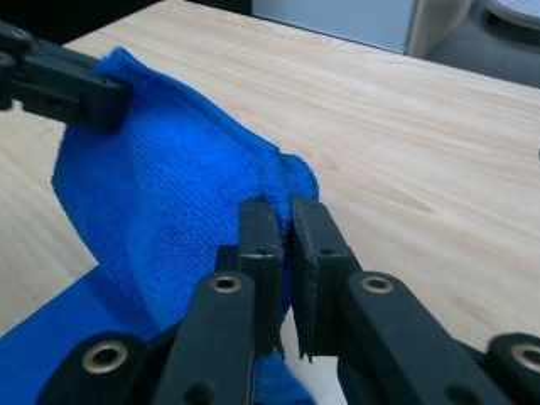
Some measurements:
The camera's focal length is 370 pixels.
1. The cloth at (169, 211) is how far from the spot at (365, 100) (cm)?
Around 26.5 centimetres
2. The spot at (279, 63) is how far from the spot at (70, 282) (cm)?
Around 29.8 centimetres
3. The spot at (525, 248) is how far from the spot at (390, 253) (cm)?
Around 7.8 centimetres
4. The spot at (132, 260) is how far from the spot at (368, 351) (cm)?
Around 9.8 centimetres
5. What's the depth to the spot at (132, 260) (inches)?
Around 5.2 inches
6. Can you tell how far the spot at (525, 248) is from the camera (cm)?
Around 22.6 centimetres
